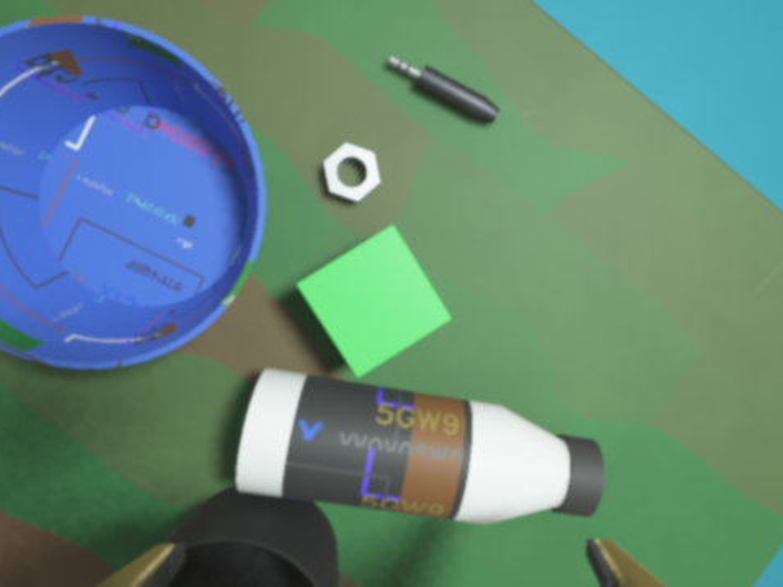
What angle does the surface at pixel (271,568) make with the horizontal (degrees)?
0 deg
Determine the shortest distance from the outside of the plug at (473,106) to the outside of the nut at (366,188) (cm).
3.2 cm
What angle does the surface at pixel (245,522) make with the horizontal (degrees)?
88 deg
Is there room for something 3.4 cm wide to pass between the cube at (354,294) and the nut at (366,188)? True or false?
false
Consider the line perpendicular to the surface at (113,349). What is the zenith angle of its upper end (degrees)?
75 deg
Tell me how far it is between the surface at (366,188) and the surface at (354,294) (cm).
4.8 cm
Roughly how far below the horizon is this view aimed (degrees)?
86 deg
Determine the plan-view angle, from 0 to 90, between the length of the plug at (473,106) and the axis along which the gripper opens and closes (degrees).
26 deg
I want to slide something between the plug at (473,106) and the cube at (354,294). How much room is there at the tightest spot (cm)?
5.5 cm
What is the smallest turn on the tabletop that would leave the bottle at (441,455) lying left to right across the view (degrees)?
10 deg
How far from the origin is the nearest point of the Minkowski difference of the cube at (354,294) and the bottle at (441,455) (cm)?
0.6 cm
